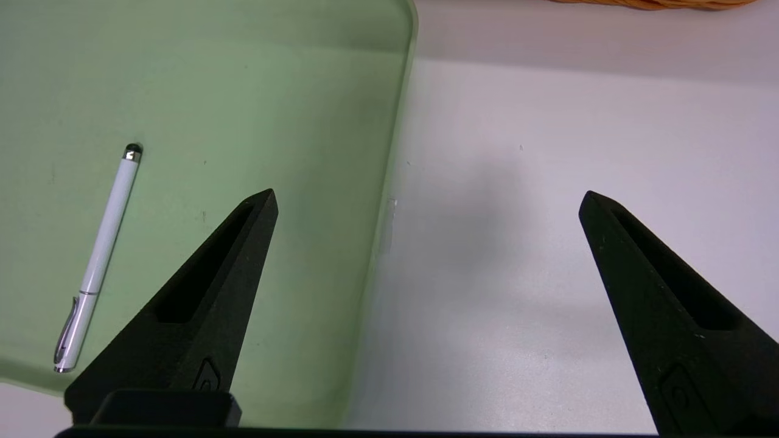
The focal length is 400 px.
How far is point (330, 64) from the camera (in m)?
0.237
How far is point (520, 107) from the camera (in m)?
0.220
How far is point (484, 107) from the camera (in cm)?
22.3
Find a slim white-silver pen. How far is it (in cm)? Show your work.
Position in the image: (76, 324)
Endpoints: (60, 372), (136, 144)
Size in pixels = √((136 − 60)² + (372 − 144)²) = 240 px
Real size ≈ 14.0 cm
Depth = focal length × real size / size in pixels = 400 × 14.0 / 240 = 23.3 cm
